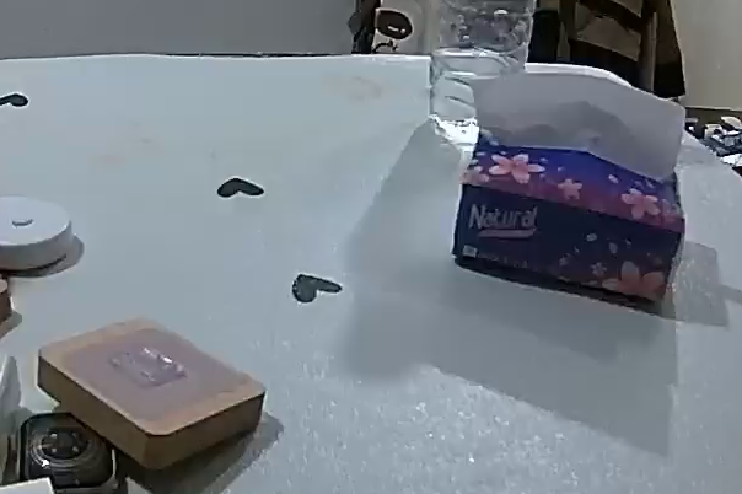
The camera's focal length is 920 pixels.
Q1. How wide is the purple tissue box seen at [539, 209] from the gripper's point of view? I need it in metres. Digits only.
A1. 0.07

